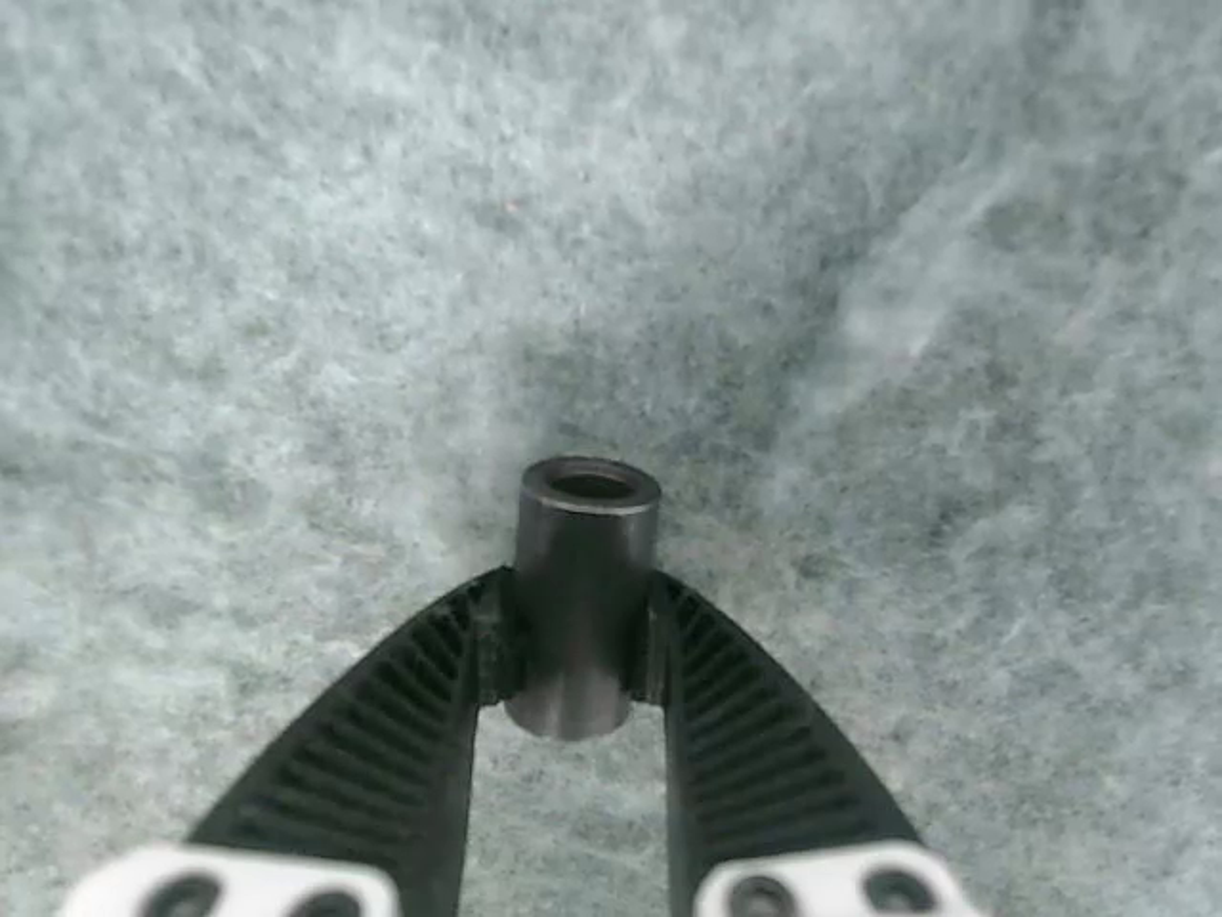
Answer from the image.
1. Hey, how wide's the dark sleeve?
1.7 cm
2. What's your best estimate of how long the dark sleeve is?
3.9 cm
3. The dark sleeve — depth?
10.8 cm
